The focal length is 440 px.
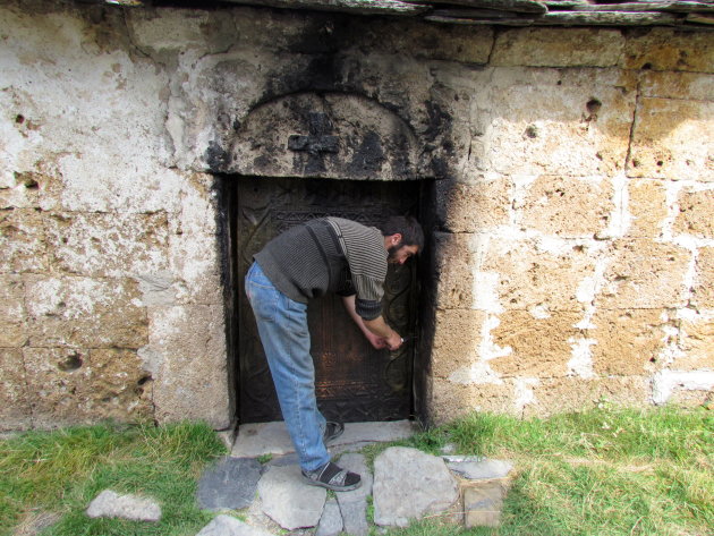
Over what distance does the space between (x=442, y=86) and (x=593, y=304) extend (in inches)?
65.0

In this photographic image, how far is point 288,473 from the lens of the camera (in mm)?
2561

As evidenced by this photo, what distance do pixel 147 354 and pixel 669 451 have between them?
323 cm

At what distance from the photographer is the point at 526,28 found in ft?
7.81

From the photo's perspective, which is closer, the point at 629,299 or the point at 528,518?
the point at 528,518

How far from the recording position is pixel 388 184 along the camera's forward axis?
2.78 meters

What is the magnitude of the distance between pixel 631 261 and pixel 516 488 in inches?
61.1

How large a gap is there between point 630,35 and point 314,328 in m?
2.52

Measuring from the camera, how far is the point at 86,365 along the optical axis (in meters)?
2.58

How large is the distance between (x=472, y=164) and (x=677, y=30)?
1.33 m

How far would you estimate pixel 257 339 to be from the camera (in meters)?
2.92

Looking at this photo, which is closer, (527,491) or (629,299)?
(527,491)

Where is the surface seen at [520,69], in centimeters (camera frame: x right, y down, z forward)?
(93, -112, 249)

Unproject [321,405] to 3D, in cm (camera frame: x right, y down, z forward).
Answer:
(-25, 96, 306)

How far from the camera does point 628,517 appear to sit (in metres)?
2.26

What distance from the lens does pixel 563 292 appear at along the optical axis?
2766 mm

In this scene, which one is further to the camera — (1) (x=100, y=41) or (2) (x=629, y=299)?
(2) (x=629, y=299)

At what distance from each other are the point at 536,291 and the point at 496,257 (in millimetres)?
350

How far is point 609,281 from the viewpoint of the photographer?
9.09 feet

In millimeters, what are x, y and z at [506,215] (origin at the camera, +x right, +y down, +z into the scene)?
(895, -313, 2637)

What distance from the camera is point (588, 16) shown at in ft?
7.00
